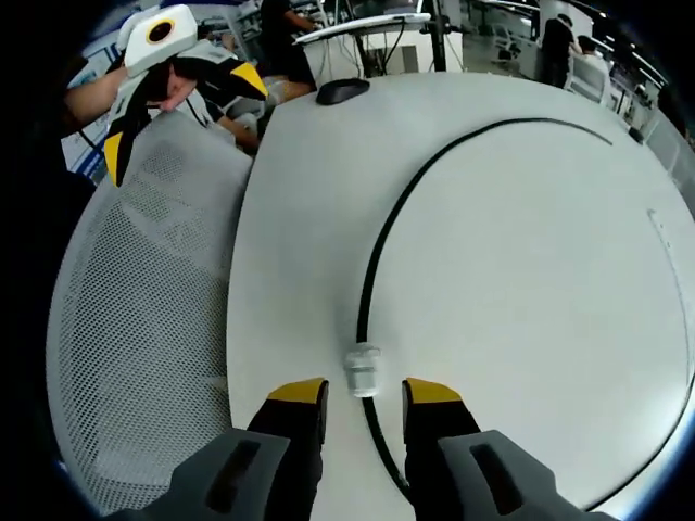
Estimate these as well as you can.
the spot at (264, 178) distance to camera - 9.8 inches
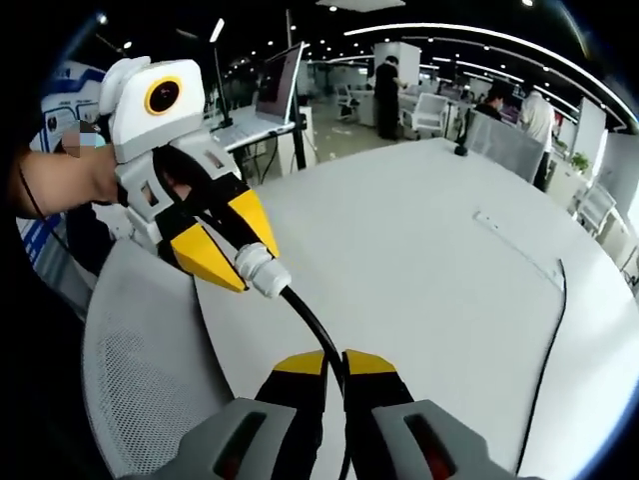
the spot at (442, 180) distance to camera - 21.3 inches
